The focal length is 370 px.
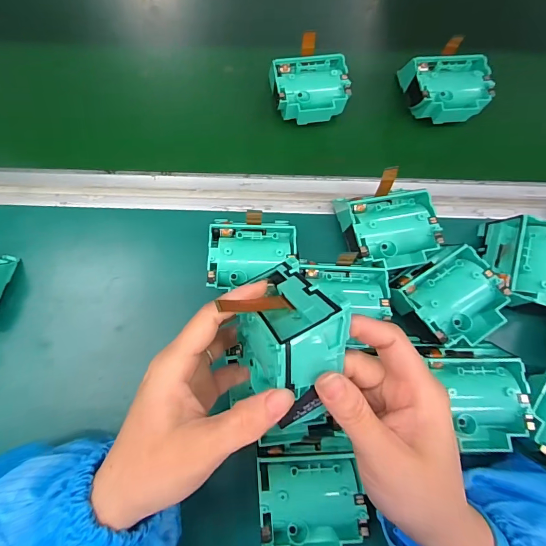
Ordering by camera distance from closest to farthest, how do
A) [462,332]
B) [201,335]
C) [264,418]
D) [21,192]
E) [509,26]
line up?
[264,418], [201,335], [462,332], [21,192], [509,26]

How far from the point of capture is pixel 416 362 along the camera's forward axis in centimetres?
20.4

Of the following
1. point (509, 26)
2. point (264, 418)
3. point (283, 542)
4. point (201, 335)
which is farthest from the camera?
point (509, 26)

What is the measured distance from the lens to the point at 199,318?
0.689ft

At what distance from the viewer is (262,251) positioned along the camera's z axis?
1.019 feet

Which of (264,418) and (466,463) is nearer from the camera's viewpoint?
(264,418)

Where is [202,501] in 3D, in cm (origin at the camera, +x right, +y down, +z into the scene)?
(-5.9, 18.2, 32.0)

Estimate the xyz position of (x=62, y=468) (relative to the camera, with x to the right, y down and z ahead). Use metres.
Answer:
(-0.120, 0.109, 0.214)

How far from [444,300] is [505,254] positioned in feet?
0.269

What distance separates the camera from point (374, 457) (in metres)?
0.195

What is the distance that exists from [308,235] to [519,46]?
0.495 metres

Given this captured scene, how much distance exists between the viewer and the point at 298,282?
22.7 cm

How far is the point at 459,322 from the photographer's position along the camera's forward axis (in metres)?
0.311

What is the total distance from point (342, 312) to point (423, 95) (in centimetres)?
28.5

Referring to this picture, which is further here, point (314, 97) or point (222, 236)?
point (314, 97)

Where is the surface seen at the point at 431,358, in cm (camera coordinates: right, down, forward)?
(12.2, 6.4, 31.1)

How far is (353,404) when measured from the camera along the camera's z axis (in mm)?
196

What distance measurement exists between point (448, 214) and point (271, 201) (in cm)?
17.6

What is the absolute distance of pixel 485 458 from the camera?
32.2 centimetres

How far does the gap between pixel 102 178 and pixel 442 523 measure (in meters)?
0.366

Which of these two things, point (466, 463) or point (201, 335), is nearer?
point (201, 335)

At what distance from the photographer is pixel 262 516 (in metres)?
0.275

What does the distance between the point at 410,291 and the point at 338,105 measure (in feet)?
0.632
